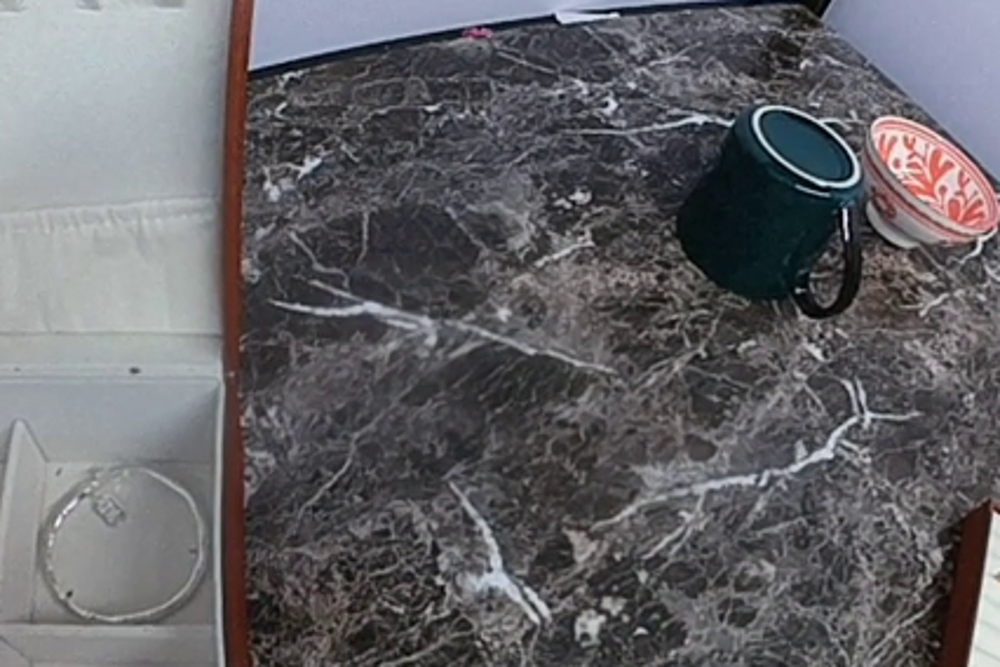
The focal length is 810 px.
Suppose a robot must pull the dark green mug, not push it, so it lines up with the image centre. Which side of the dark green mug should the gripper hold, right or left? left
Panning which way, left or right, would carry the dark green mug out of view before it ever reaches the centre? left
